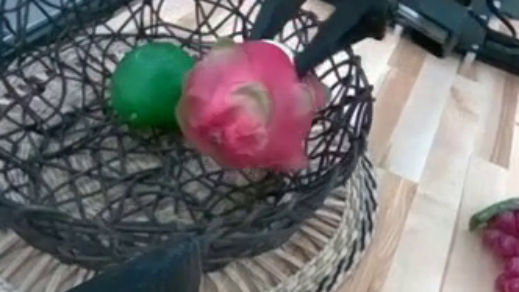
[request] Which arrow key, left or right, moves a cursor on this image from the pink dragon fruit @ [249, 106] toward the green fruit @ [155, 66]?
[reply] left
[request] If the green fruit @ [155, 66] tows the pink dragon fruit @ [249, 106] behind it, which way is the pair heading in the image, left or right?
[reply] left
